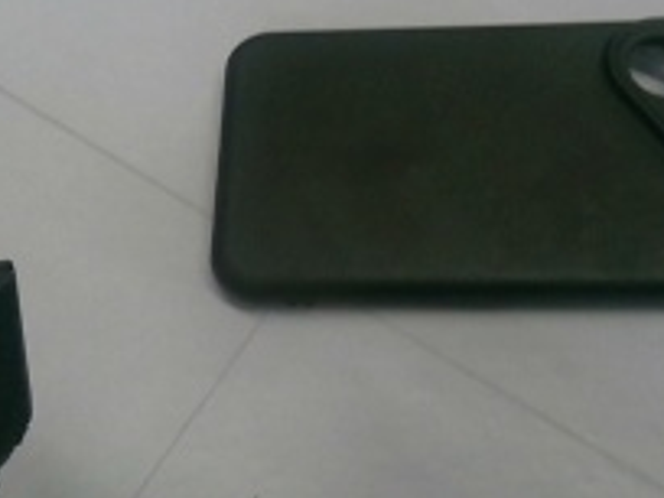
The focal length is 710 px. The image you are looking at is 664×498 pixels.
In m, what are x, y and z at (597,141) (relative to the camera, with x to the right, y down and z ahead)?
(0.066, -0.027, 0.178)

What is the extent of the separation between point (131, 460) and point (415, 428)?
2.67 inches

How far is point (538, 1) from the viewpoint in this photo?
0.677 feet

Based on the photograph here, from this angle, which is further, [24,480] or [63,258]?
[63,258]

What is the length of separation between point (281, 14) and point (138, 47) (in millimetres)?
44

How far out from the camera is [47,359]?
6.99 inches

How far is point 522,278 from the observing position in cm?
16.7

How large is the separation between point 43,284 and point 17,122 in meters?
0.052

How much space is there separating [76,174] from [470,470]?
0.426 ft

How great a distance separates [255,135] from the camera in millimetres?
185

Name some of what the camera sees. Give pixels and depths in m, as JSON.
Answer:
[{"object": "matte black phone case", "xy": [528, 167], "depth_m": 0.177}]

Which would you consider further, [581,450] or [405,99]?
[405,99]

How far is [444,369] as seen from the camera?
17.1cm

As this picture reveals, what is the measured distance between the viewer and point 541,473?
161 mm

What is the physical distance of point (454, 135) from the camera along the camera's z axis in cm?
18.1

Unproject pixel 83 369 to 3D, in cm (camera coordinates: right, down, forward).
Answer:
(-6.3, 3.0, 17.6)

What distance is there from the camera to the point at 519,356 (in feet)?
0.560
